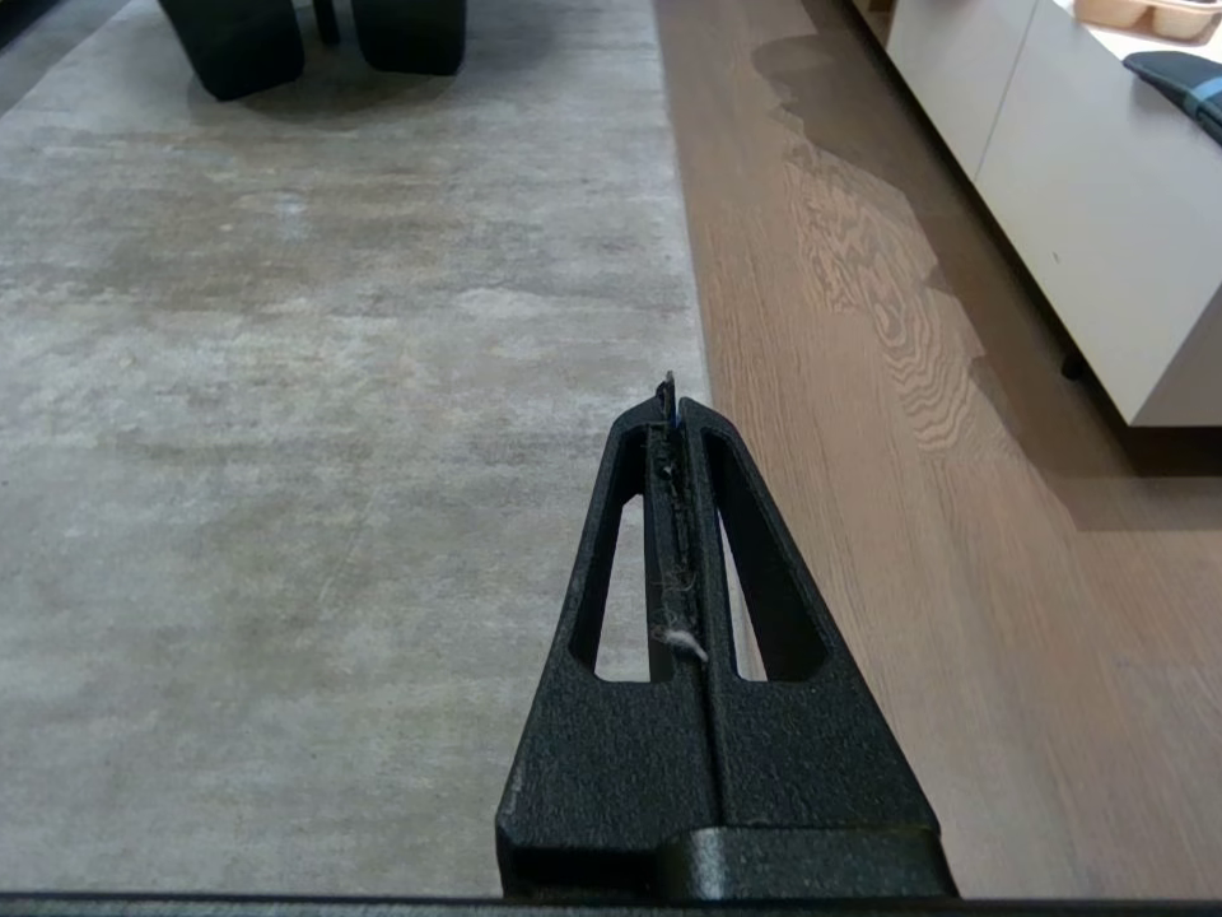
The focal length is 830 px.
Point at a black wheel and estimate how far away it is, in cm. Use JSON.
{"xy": [427, 40], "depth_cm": 182.6}
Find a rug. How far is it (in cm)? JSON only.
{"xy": [223, 358], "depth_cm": 119.4}
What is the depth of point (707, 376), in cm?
117.6
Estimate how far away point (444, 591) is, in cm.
92.9
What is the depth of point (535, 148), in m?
1.63
